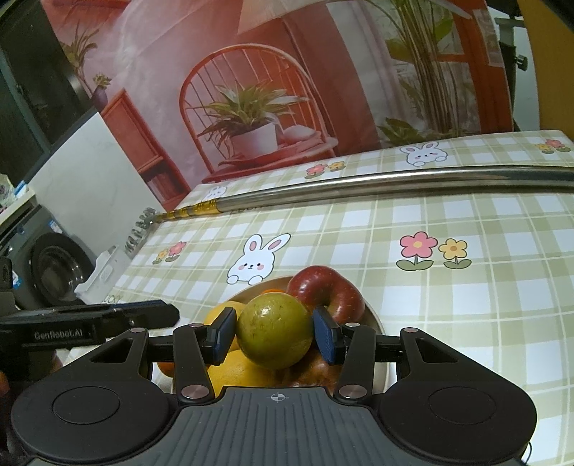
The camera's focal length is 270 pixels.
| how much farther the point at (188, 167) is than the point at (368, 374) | 0.798 m |
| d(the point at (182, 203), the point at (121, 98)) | 0.483 m |
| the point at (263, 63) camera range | 0.558 m |
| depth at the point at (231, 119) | 0.698 m |
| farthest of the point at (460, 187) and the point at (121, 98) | The point at (121, 98) |
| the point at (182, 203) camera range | 0.698 m |
